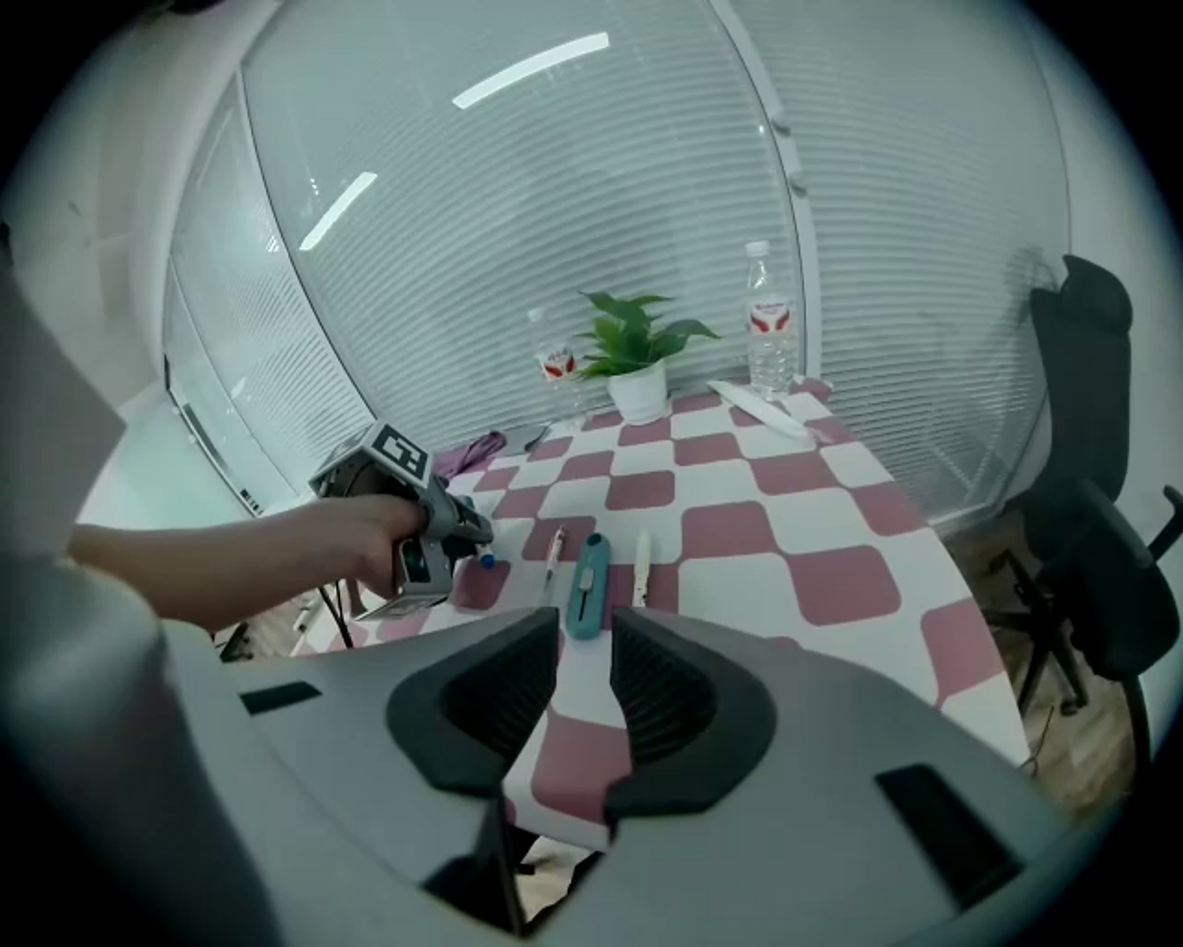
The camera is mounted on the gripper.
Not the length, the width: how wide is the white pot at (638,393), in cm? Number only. 8.3
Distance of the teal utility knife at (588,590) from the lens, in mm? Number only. 229
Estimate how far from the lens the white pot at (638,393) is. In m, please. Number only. 0.419
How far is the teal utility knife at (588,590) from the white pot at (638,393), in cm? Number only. 30.3
